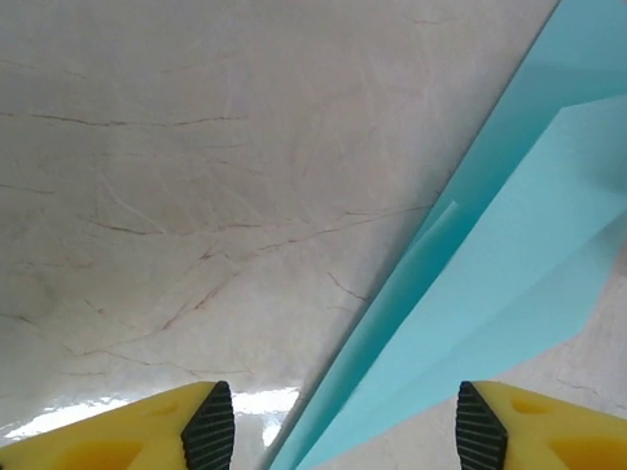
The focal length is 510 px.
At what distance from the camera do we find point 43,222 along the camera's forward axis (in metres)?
0.106

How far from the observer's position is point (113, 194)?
0.111m

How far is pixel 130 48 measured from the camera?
0.107m

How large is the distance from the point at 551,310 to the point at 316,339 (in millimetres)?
100

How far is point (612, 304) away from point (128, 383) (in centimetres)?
18.8

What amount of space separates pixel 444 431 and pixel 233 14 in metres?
0.145

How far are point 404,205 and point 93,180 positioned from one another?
83 mm

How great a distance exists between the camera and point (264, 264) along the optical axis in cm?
13.1

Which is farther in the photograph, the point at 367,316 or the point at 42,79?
the point at 367,316

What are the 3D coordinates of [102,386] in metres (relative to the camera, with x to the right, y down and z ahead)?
(-0.047, 0.034, 0.118)

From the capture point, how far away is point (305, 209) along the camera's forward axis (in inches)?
5.24

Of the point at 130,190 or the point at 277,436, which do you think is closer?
the point at 130,190

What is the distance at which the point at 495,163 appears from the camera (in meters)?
0.161

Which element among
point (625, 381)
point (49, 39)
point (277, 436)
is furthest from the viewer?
point (625, 381)

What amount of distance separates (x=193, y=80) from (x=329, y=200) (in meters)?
0.046

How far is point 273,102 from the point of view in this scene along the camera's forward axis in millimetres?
124

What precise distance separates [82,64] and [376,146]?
7.4 cm

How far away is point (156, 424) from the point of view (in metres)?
0.075

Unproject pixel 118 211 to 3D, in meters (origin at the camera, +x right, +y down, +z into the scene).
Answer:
(-0.042, -0.005, 0.113)

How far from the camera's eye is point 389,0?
0.133 m

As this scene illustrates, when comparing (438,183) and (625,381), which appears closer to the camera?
(438,183)

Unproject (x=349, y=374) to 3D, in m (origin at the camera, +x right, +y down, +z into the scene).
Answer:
(0.010, 0.041, 0.149)

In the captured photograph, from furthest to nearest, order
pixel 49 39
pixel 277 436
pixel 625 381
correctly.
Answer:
pixel 625 381
pixel 277 436
pixel 49 39
